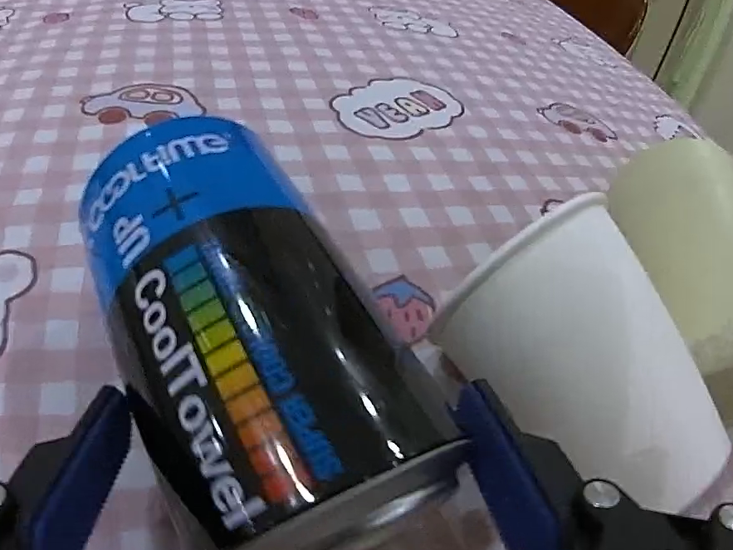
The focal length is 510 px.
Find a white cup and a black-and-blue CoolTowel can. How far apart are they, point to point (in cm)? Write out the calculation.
White cup: pixel (561, 321), depth ~ 11.5 cm
Black-and-blue CoolTowel can: pixel (294, 429), depth ~ 8.4 cm
Offset in the image plane ~ 6.8 cm
Depth offset = 11.5 - 8.4 = 3.1 cm
Distance = sqrt(offset in the image plane**2 + depth offset**2) = sqrt(6.8**2 + 3.1**2) = 7.5 cm
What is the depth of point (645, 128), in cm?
35.1
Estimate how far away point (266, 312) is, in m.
0.097
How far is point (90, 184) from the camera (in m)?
0.134
